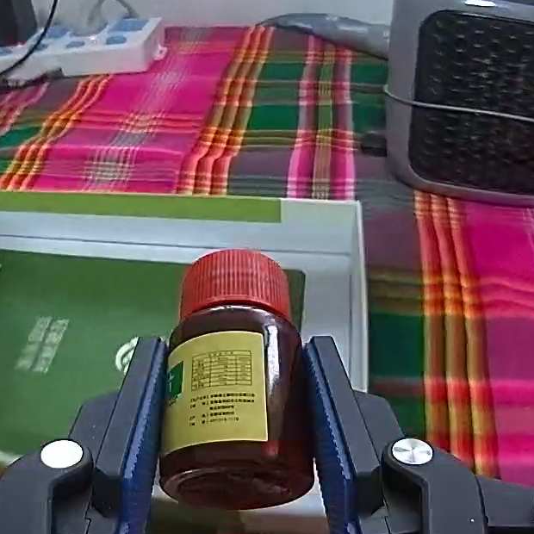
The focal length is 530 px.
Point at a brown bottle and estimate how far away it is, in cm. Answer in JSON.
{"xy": [235, 424], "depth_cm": 9.3}
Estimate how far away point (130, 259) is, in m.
0.276
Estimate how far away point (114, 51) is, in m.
0.446
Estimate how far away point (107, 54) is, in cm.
44.9
